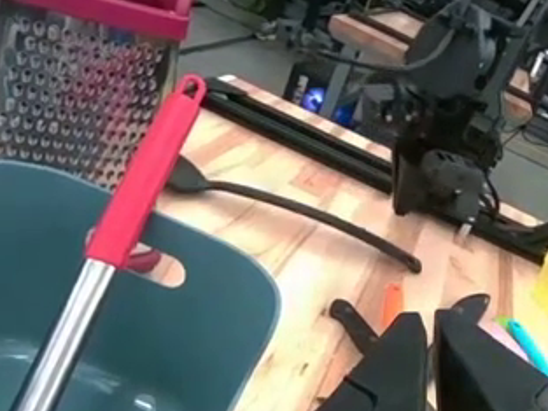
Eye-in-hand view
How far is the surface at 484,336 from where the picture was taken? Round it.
about 9 centimetres
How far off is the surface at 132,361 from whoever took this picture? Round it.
about 37 centimetres
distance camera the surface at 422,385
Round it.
about 7 centimetres
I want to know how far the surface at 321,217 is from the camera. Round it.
about 64 centimetres
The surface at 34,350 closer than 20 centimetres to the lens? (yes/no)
no
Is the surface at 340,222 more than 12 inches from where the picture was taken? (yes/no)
yes
